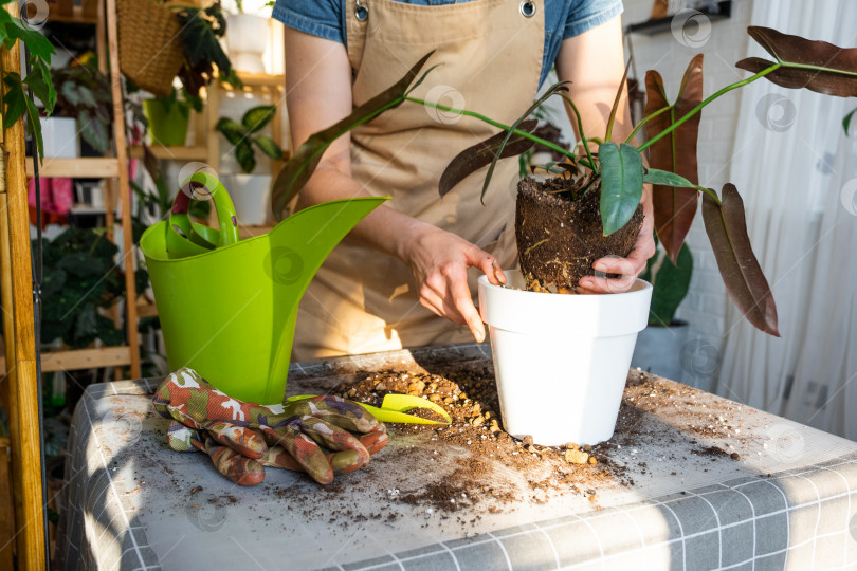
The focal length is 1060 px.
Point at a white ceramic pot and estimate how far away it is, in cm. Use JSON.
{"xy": [562, 358], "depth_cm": 102.0}
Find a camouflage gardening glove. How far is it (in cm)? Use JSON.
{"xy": [267, 431], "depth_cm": 100.1}
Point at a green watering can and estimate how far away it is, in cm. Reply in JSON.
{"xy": [239, 287], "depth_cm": 105.0}
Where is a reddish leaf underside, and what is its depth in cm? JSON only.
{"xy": [675, 155], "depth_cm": 115.5}
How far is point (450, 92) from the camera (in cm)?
145.9
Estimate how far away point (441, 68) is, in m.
1.459
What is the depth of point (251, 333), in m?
1.081
